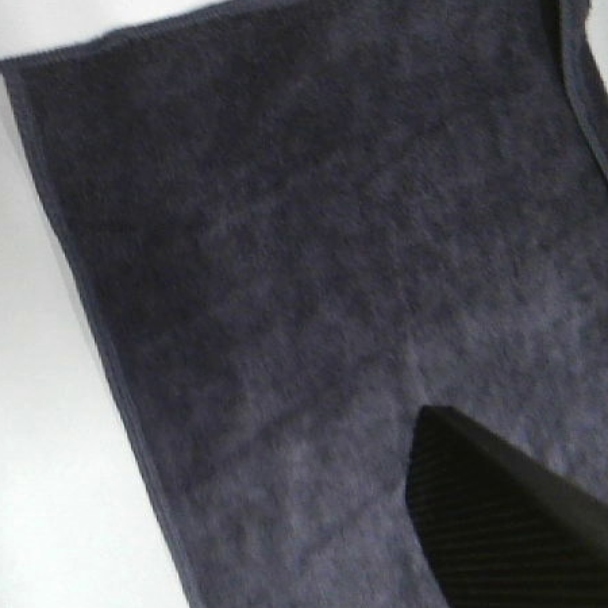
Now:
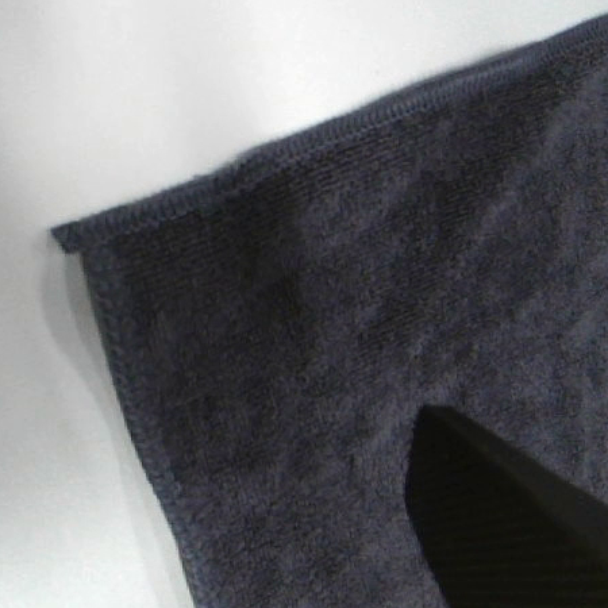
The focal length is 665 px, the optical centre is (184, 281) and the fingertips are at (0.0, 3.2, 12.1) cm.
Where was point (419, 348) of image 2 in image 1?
[242, 174]
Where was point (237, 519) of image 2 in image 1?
[112, 263]
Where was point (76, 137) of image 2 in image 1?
[0, 11]
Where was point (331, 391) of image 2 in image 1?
[177, 192]
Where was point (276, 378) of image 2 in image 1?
[136, 177]
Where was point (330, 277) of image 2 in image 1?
[171, 116]
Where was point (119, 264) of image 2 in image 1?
[26, 84]
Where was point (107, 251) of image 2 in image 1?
[18, 75]
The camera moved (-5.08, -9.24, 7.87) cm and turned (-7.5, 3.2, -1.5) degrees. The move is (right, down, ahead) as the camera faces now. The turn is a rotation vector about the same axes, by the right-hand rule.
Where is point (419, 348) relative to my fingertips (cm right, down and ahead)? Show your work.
Same point in image 1: (242, 174)
Lens distortion: small
Corrected for the turn = (242, 174) rotated by (7.5, -3.2, 1.5) degrees = (210, 84)
Shift in y = 84 - 348 = -264 px
Pixels from centre = 84 - 281 = -197 px
Depth = (focal length · move down - pixels from centre · move ahead) / shift = (665 · (-9.24) - (-197) · 7.87) / (-264) = (-6144.6 - (-1550.39)) / (-264) = -4594.21 / (-264) = 17.4 cm
Right of the camera = (x - centre x) · depth / focal length = (419 - 184) · 17.4 / 665 = 6.1 cm
Down from the camera = (y - centre y) · depth / focal length = (348 - 281) · 17.4 / 665 = 1.8 cm
Offset = (right, down, depth) - fingertips = (6.1, 1.8, 17.4) - (0.0, 3.2, 12.1) = (6.1, -1.4, 5.3) cm
Would closing now pinch that exact spot? no
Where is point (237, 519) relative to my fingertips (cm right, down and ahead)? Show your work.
Same point in image 1: (112, 263)
Lens distortion: small
Corrected for the turn = (112, 263) rotated by (7.5, -3.2, 1.5) degrees = (75, 172)
Shift in y = 172 - 519 = -347 px
Pixels from centre = 172 - 281 = -109 px
Depth = (focal length · move down - pixels from centre · move ahead) / shift = (665 · (-9.24) - (-109) · 7.87) / (-347) = (-6144.6 - (-857.83)) / (-347) = -5286.77 / (-347) = 15.2 cm
Right of the camera = (x - centre x) · depth / focal length = (237 - 184) · 15.2 / 665 = 1.2 cm
Down from the camera = (y - centre y) · depth / focal length = (519 - 281) · 15.2 / 665 = 5.4 cm
Offset = (right, down, depth) - fingertips = (1.2, 5.4, 15.2) - (0.0, 3.2, 12.1) = (1.2, 2.2, 3.1) cm
Would closing now pinch that exact spot? no
